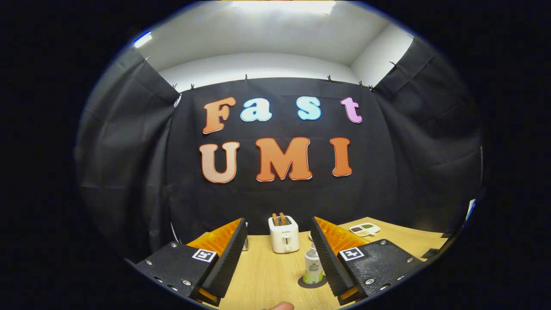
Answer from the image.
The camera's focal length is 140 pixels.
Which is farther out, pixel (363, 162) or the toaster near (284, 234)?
pixel (363, 162)
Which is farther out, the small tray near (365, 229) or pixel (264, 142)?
pixel (264, 142)
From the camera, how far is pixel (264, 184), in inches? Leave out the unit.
32.4
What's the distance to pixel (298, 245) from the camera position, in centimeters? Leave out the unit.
48.1
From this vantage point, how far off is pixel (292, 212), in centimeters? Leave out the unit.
80.0
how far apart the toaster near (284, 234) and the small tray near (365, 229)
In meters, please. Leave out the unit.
0.490
